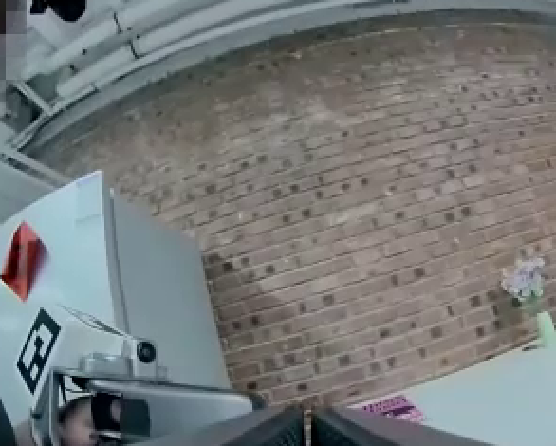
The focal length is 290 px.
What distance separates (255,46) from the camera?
1627 mm

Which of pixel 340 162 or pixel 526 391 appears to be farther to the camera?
pixel 340 162

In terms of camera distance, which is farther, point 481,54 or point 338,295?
point 481,54

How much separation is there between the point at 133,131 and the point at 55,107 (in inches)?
22.89

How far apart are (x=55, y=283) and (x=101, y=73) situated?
1394mm

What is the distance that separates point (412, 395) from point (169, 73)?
6.948ft

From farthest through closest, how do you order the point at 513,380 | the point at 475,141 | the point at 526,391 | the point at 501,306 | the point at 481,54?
the point at 481,54, the point at 475,141, the point at 501,306, the point at 513,380, the point at 526,391

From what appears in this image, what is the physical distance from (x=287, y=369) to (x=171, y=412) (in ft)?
3.398

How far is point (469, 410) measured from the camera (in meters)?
0.598

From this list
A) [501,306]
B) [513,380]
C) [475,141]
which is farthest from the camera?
[475,141]

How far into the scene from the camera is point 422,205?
1.161 metres

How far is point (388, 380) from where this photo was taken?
0.977 meters

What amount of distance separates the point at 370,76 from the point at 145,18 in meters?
1.181

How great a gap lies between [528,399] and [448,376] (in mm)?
420

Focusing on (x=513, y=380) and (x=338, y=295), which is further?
(x=338, y=295)

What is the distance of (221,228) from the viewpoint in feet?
4.242

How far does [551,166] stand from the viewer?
1.114 metres

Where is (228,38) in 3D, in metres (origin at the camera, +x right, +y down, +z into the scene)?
(-0.309, -1.111, 1.613)

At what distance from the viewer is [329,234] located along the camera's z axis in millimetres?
1196

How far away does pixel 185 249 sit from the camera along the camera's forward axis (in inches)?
42.24

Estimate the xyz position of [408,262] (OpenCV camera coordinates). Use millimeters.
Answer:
(537, 157, 1099)

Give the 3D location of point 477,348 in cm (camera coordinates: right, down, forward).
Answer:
(81.1, 49.9, 94.3)

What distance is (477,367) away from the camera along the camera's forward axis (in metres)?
0.884
